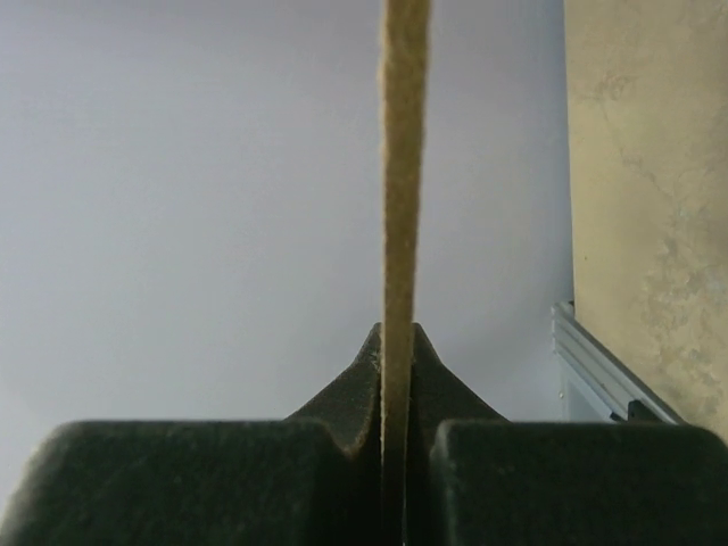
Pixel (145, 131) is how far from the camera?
54.9 cm
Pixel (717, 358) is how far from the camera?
37.4 cm
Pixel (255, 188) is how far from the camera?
58.2 cm
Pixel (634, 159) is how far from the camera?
42.7 cm
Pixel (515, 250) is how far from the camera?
64.1 cm
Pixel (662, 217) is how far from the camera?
40.5 cm
